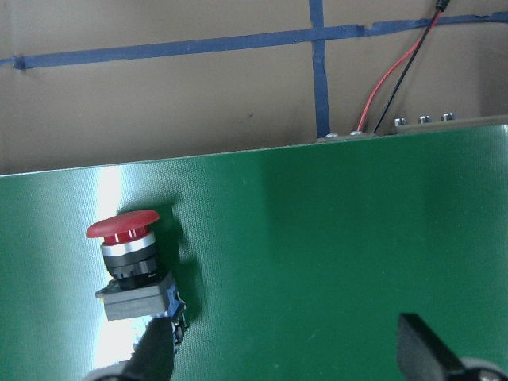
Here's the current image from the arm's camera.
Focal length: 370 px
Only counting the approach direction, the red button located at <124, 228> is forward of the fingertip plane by 51 mm.
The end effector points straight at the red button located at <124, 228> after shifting 86 mm to the left and 31 mm up.
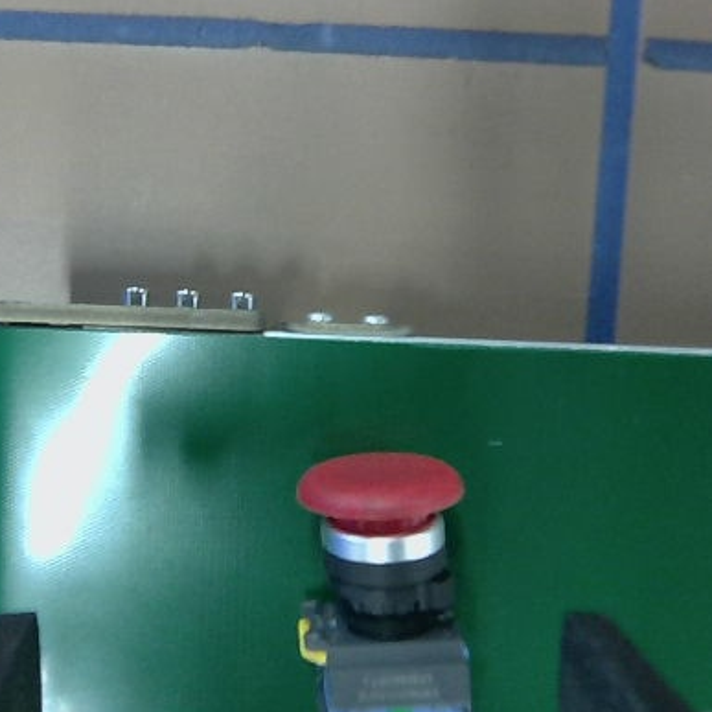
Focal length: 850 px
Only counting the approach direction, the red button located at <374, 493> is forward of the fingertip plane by 57 mm.
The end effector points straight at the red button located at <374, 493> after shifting 20 mm to the right and 8 mm up.
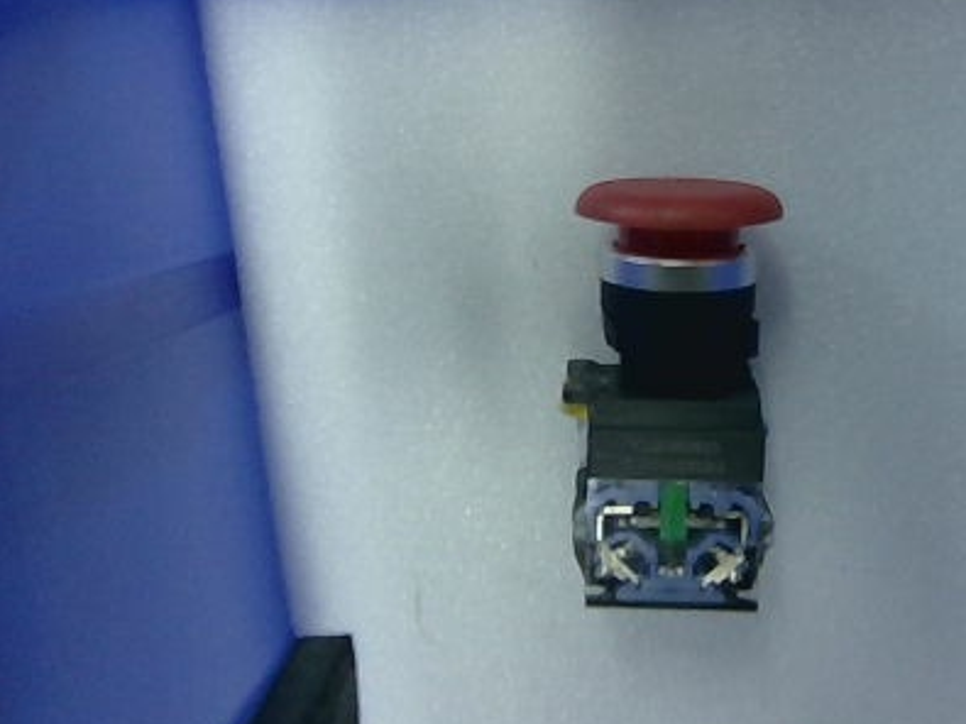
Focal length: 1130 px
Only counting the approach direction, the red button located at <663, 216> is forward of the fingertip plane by 44 mm.
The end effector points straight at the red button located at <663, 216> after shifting 6 mm to the left and 59 mm up.
